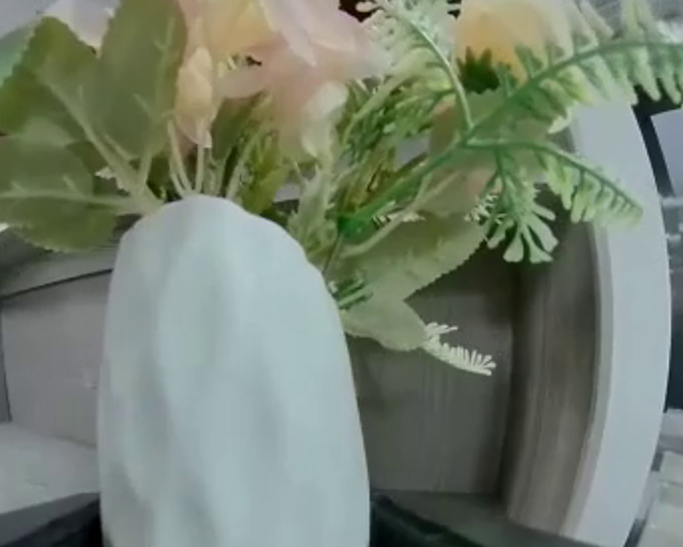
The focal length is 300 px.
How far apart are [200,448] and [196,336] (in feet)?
0.073

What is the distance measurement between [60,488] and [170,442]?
1.163ft

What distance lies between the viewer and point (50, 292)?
1.151 ft

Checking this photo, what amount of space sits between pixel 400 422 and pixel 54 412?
1.783ft

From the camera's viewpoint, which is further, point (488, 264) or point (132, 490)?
point (488, 264)

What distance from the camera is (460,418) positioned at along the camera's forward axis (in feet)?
0.965

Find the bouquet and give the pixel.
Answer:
[284, 56]

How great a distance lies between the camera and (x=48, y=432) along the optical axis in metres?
0.309

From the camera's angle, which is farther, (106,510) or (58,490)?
(58,490)

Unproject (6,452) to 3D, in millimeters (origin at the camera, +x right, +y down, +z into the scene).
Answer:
(-488, 241, 211)

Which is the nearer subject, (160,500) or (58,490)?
(160,500)

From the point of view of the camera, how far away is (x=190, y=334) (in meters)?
0.053

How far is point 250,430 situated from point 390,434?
29.1 cm

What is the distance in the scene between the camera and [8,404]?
32.6cm

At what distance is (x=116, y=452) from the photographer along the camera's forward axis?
1.69 inches

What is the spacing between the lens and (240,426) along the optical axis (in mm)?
49

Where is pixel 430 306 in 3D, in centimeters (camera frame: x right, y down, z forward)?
(9.0, 3.1, 31.6)

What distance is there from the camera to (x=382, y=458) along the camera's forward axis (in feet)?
0.959
